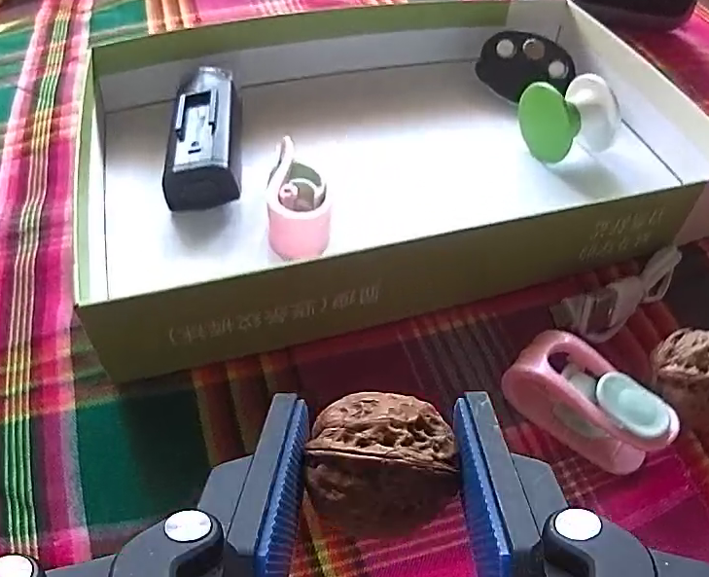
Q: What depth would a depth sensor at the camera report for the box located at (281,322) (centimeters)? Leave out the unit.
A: 16.2
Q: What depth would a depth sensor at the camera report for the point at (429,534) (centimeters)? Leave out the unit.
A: 14.1
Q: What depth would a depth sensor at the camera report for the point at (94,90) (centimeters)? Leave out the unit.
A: 21.8
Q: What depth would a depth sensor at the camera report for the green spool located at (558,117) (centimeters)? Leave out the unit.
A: 21.7
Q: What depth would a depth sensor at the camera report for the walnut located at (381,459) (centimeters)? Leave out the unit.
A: 10.2
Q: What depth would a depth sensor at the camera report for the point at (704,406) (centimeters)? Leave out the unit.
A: 14.7
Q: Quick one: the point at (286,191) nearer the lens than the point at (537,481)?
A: No.
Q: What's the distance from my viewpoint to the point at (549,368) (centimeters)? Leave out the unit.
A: 15.0
